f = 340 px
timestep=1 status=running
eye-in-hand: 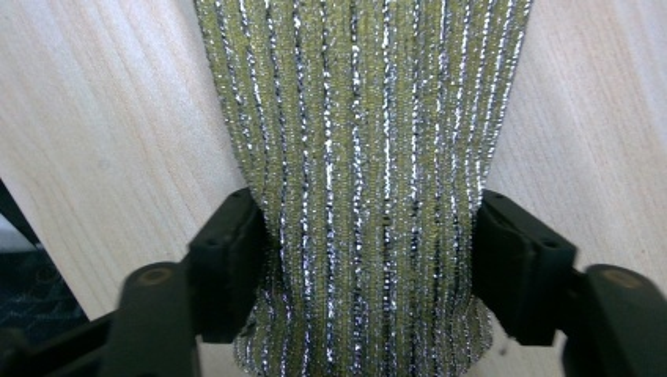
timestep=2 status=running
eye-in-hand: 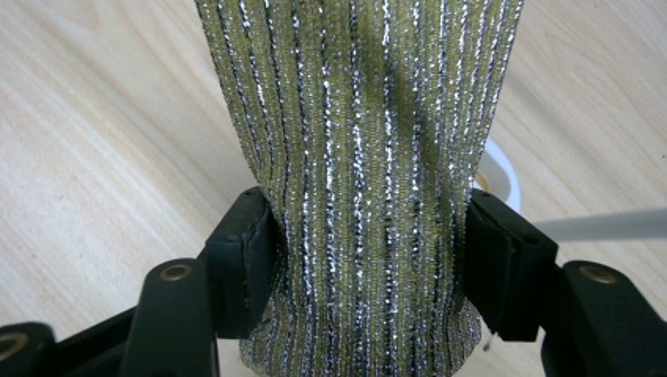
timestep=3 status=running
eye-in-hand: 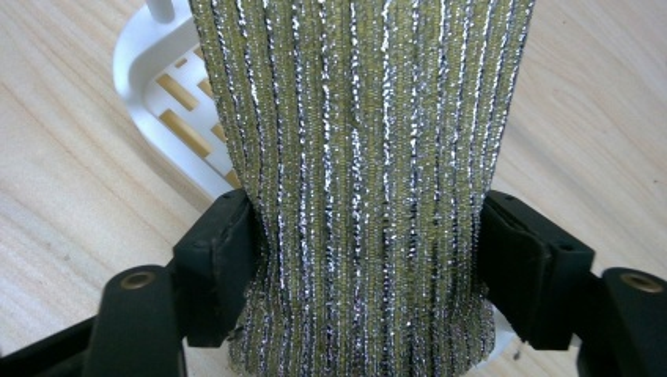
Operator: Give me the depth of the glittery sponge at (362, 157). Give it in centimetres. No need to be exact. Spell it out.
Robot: seven centimetres
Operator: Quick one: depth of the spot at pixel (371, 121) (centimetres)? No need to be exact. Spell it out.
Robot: six centimetres
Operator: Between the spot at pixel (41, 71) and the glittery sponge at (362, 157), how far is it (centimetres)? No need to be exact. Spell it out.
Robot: fourteen centimetres
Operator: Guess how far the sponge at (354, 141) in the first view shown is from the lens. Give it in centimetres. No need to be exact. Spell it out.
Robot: seven centimetres
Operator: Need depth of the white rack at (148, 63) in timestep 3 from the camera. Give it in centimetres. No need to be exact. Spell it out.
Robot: eleven centimetres
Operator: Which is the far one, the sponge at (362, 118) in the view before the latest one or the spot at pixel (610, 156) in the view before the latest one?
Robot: the spot at pixel (610, 156) in the view before the latest one
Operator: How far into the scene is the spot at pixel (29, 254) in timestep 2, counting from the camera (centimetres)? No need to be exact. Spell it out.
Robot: fifteen centimetres
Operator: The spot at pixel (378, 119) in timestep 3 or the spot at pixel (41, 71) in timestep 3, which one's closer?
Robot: the spot at pixel (378, 119) in timestep 3
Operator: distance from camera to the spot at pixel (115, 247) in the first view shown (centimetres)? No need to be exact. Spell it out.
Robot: eleven centimetres
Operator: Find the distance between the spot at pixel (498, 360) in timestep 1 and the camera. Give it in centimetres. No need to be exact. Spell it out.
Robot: eleven centimetres
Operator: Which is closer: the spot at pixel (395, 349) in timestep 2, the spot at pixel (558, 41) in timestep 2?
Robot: the spot at pixel (395, 349) in timestep 2
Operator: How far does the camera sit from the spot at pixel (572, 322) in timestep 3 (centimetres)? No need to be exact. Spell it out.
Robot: seven centimetres
